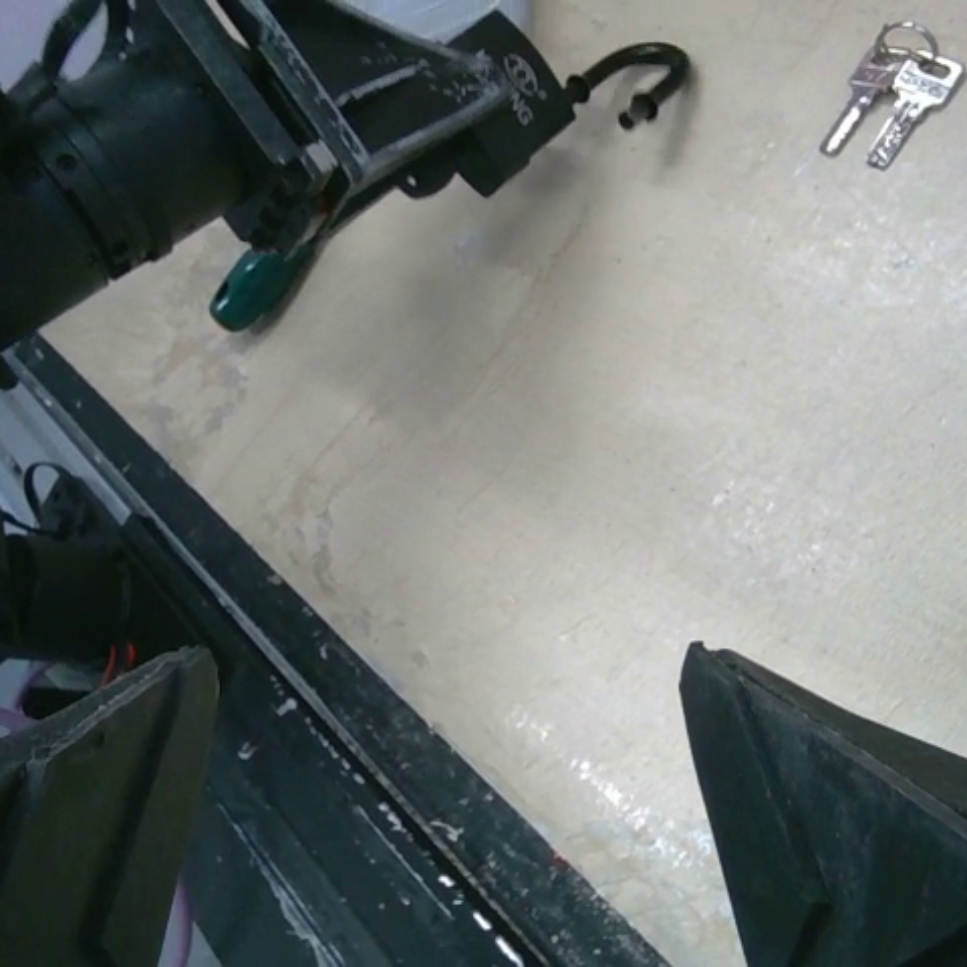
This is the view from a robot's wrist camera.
<question>How much reach is still needed along the approach axis to get level with the key at [923, 89]? A rough figure will do.</question>
<answer>23 centimeters.</answer>
<question>Which way, and how far, should the hand shift sideways to be centered on the key at [923, 89]? A rough figure will do.</question>
<answer>Right: 16 centimeters.</answer>
